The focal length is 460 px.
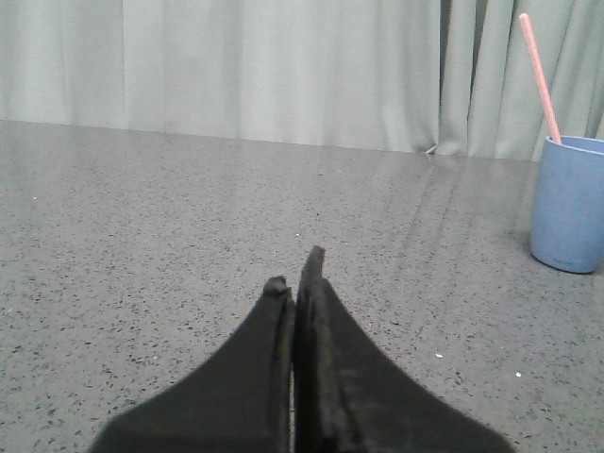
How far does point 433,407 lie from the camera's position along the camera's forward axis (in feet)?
0.208

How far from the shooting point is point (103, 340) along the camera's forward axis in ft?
0.845

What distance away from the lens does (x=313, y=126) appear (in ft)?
2.574

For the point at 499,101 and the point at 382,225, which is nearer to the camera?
the point at 382,225

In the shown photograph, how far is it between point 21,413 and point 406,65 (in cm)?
69.8

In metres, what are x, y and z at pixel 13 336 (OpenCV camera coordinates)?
(-0.157, 0.071, 0.253)

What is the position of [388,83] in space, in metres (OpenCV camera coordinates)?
(0.141, -0.201, 0.764)

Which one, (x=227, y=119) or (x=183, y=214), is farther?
(x=227, y=119)

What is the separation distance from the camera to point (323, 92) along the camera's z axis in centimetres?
76.4

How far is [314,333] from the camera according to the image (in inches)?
3.40

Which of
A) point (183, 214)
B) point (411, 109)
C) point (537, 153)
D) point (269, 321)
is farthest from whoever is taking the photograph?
point (537, 153)

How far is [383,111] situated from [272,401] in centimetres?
75.6

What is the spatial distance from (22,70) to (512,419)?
0.801 m

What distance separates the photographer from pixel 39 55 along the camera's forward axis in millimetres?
721

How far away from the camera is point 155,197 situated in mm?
481

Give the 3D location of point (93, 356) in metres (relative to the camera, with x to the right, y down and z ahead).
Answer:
(-0.109, 0.079, 0.244)

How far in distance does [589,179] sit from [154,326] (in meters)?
0.333

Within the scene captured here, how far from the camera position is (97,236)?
38.1cm

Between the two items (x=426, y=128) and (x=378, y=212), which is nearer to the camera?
(x=378, y=212)

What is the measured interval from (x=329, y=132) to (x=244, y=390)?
2.435 feet

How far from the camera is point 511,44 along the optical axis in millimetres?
776

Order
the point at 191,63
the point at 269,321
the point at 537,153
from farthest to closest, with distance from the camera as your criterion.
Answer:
the point at 537,153, the point at 191,63, the point at 269,321

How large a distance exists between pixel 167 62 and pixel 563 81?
656 mm
